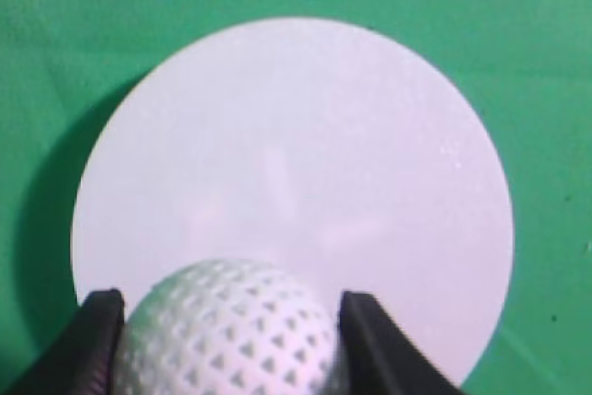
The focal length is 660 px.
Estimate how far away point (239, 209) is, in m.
0.181
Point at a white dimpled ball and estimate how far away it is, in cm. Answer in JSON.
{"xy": [231, 392], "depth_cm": 9.3}
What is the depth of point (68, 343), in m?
0.096
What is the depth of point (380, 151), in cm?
18.1
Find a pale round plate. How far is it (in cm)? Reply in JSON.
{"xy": [302, 146], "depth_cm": 18.1}
